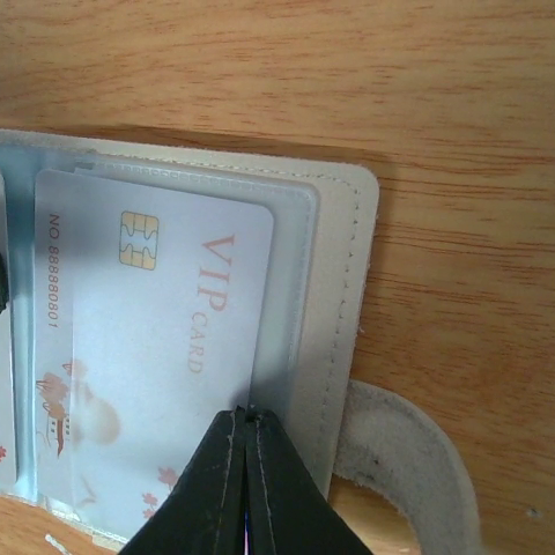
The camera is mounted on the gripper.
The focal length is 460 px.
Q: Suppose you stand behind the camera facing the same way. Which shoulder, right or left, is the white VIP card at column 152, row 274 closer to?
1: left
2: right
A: 1
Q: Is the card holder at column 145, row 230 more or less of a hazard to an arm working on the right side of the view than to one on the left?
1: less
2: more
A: 1
